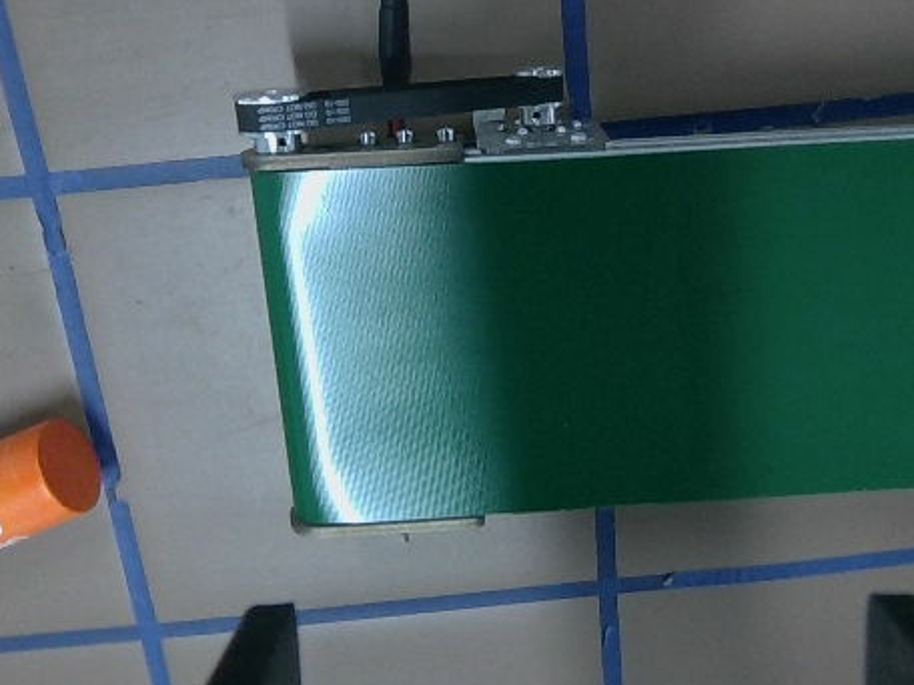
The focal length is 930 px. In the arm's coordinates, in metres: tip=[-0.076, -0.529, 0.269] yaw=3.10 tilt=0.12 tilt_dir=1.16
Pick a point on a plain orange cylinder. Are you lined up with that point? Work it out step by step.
Plain orange cylinder: pixel (31, 481)
Spot straight below the gripper: (560, 320)
Gap right in the picture ~ -0.235 m
Gap up in the picture ~ -0.078 m
Picture right, in the arm's axes = (cos(yaw), sin(yaw)) = (cos(3.10), sin(3.10)) = (-0.999, 0.042)
Picture up, in the arm's axes = (-sin(yaw), cos(yaw)) = (-0.042, -0.999)
Move = gap right * picture right + gap up * picture up = -0.235 * (-0.999, 0.042) + (-0.078) * (-0.042, -0.999) = (0.238, 0.068) m
Goal = tip + move = (-0.076, -0.529) + (0.238, 0.068) = (0.162, -0.461) m
Length of the move = sqrt(0.238**2 + 0.068**2) = 0.248 m
Lined up (within 0.02 m)? 0.248 >= 0.02, so no
